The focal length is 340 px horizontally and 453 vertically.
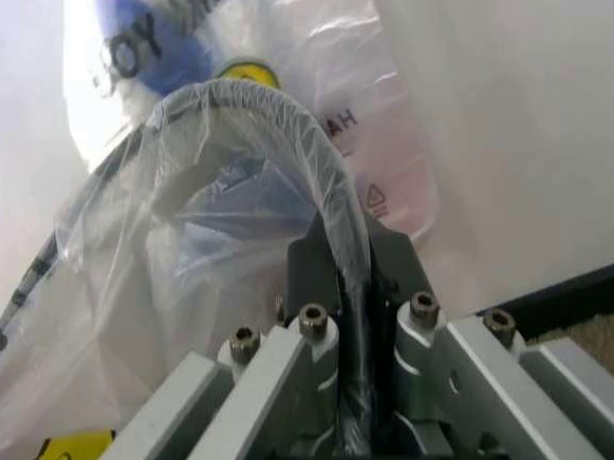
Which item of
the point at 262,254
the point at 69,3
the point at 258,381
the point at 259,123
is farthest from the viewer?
the point at 69,3

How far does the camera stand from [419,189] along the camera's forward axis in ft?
1.02

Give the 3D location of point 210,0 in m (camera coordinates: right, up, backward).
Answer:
(-0.087, 0.157, -0.307)

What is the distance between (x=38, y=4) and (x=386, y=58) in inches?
14.66

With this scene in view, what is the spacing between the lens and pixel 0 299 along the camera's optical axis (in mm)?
583

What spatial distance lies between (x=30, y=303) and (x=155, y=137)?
103 mm

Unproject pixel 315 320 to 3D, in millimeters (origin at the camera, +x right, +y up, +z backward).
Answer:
(2, -17, -87)

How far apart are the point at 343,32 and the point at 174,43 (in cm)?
16.7

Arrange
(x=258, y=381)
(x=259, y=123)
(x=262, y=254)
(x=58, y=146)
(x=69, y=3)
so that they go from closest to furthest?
1. (x=258, y=381)
2. (x=259, y=123)
3. (x=262, y=254)
4. (x=69, y=3)
5. (x=58, y=146)

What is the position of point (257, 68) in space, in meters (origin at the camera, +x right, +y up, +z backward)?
(-0.047, 0.115, -0.321)

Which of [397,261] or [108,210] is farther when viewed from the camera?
[108,210]

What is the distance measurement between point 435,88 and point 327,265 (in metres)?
0.28

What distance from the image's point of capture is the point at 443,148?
1.150ft

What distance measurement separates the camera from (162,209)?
0.18 m

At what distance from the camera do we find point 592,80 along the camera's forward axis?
30.6 cm

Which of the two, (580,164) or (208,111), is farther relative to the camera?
(580,164)

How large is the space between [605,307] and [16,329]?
1.767 ft

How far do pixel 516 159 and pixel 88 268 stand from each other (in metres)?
0.38

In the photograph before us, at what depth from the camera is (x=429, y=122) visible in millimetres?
342

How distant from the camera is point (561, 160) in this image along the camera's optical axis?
339 mm

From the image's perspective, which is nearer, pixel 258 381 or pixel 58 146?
pixel 258 381

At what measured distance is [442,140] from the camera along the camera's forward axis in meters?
0.35

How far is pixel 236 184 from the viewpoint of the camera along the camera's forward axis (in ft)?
0.53
